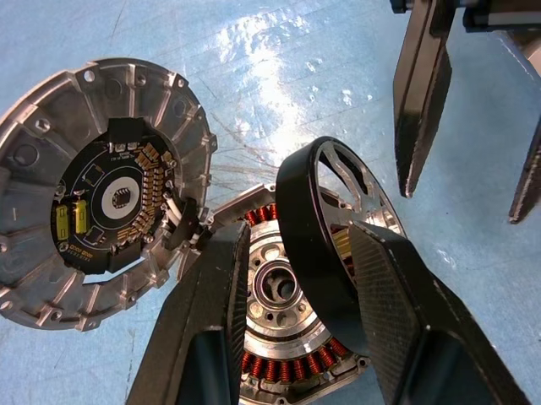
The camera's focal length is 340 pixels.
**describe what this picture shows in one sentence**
A black gripper holds a black-rimmed spoked ring over an opened motor with red-orange copper coils, next to a round metal housing with a circuit board in it, on a blue surface.

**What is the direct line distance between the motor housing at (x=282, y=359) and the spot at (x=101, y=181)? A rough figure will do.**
99 millimetres.

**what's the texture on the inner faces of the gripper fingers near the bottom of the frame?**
Fine parallel ridges

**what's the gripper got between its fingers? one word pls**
Rotor

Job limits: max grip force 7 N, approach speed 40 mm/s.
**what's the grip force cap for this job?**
The grip force is capped at 7 N.

